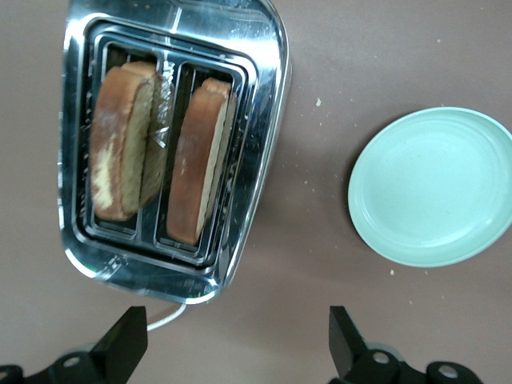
Say someone nudges the mint-green plate located at [430, 186] straight toward the middle of the picture. Would it slide left or right? -> Left
Which way should the camera pan to push the mint-green plate located at [430, 186] out of the frame as quickly as possible: right or left? -> Left
